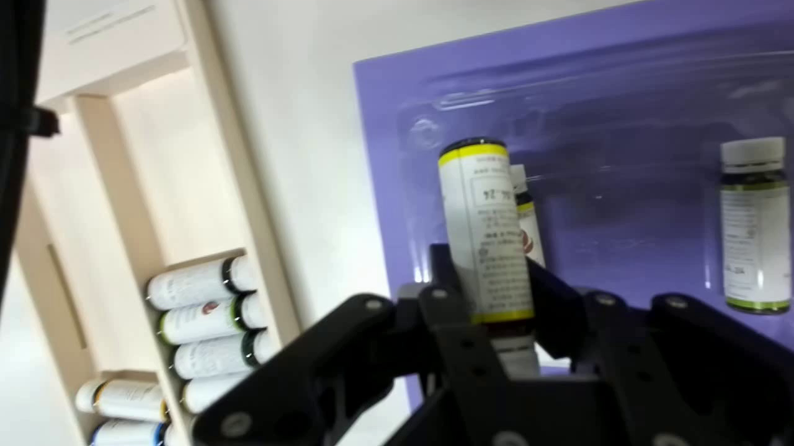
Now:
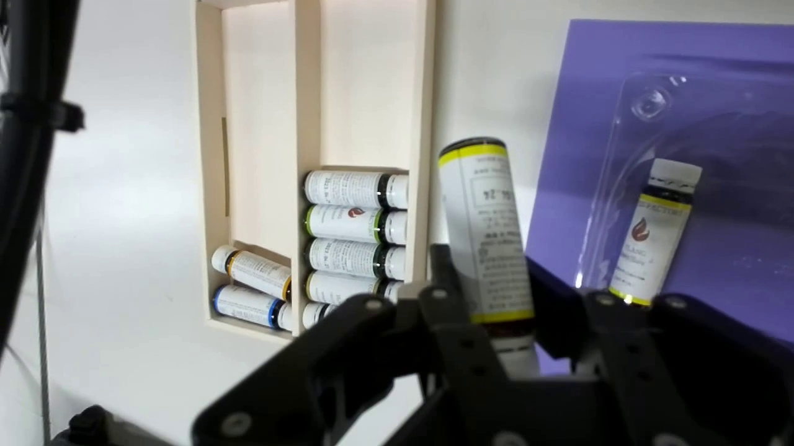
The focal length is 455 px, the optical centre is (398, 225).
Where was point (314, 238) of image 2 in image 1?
[177, 346]
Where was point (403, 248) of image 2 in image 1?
[266, 330]
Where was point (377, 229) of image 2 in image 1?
[236, 318]
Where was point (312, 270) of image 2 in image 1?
[186, 381]
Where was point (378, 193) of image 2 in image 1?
[225, 281]
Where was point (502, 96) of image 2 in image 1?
[316, 149]
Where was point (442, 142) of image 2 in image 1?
[276, 211]
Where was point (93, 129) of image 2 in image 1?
out of view
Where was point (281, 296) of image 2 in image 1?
[161, 418]
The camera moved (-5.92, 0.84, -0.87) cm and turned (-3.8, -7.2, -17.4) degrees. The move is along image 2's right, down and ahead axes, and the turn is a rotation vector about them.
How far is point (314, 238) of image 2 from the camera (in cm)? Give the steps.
Match in image 1: (177, 346)
Lens distortion: small
Corrected for the turn = (177, 346) rotated by (3.8, 7.2, 17.4) degrees = (226, 251)
Disparity in x = 226 - 314 = -88 px
Pixels from centre = 226 - 398 = -172 px
Depth = (focal length · move right - pixels from centre · move ahead) / disparity = (455 · (-5.92) - (-172) · (-0.87)) / (-88) = (-2693.6 - 149.64) / (-88) = -2843.24 / (-88) = 32.3 cm
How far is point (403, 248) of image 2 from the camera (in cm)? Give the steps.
Match in image 1: (266, 330)
Lens distortion: small
Corrected for the turn = (266, 330) rotated by (3.8, 7.2, 17.4) degrees = (307, 262)
Disparity in x = 307 - 403 = -96 px
Pixels from centre = 307 - 398 = -91 px
Depth = (focal length · move right - pixels from centre · move ahead) / disparity = (455 · (-5.92) - (-91) · (-0.87)) / (-96) = (-2693.6 - 79.17) / (-96) = -2772.77 / (-96) = 28.9 cm
